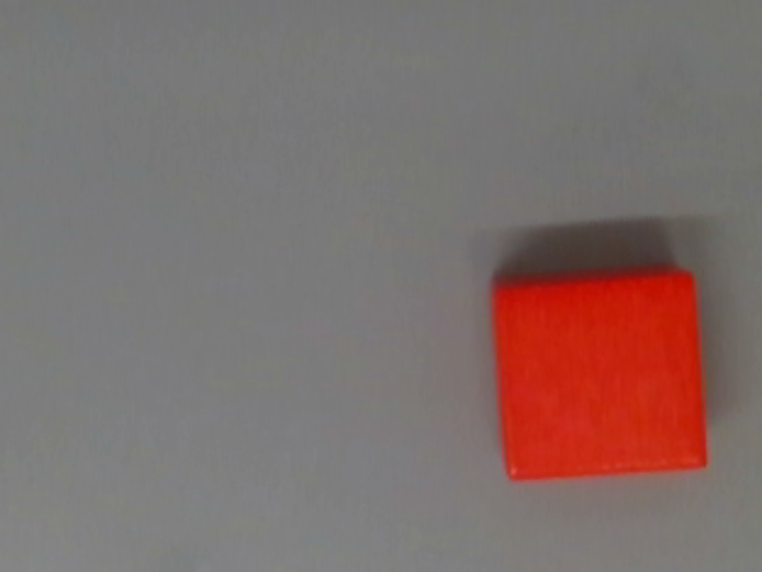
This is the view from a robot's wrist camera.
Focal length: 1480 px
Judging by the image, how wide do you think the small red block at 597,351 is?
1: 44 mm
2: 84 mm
1: 44 mm

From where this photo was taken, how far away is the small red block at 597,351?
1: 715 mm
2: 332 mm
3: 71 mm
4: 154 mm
2: 332 mm

